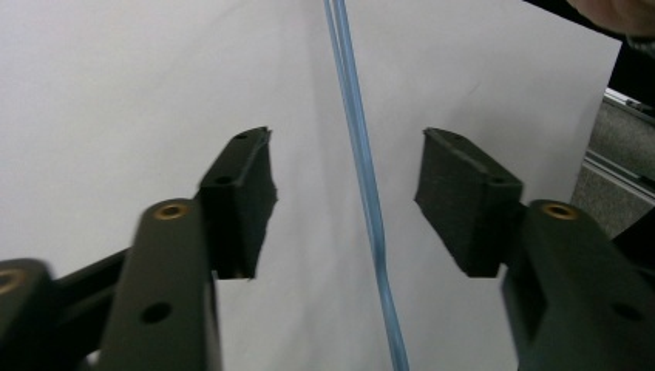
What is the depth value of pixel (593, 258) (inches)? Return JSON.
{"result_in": 2.5}
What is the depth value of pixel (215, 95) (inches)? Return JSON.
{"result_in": 10.1}
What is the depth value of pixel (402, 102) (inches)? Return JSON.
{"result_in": 10.8}
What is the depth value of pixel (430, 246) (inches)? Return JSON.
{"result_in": 8.5}
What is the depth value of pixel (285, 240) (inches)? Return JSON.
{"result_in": 8.1}
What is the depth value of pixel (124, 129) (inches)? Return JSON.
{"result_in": 9.1}
